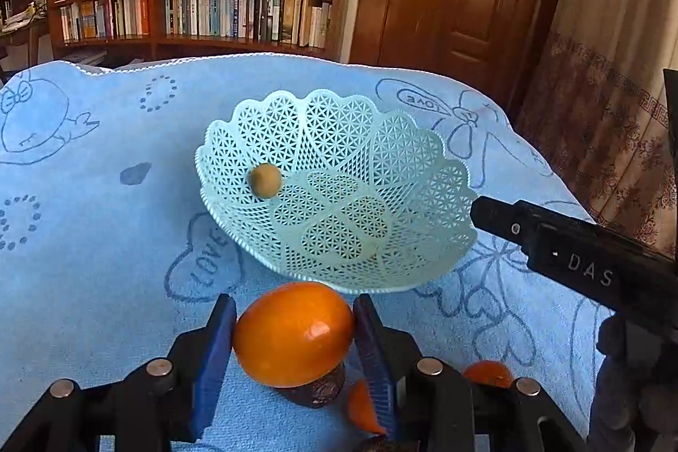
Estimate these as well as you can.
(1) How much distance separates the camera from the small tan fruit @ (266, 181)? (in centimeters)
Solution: I'd say 27.2cm.
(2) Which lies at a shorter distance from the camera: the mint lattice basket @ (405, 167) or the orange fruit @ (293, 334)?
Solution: Should be the orange fruit.
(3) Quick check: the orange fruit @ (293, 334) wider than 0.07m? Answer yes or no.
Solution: No.
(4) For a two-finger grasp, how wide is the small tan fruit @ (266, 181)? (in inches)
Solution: Something like 1.1in.
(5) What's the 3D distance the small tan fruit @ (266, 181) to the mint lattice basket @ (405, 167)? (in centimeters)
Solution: I get 13.2cm.
